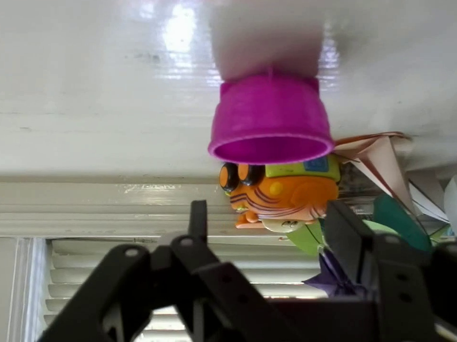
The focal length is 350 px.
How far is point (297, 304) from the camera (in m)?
0.094
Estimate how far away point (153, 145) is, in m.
0.287
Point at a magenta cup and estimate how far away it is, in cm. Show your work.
Pixel: (271, 114)
Edges: (213, 120), (325, 111)
Apparent span = √((325 - 213)² + (120 - 111)²) = 112 px
Actual span ≈ 5.0 cm
Depth = focal length × actual span / apparent span = 350 × 5.0 / 112 = 15.6 cm
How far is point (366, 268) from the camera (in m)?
0.128
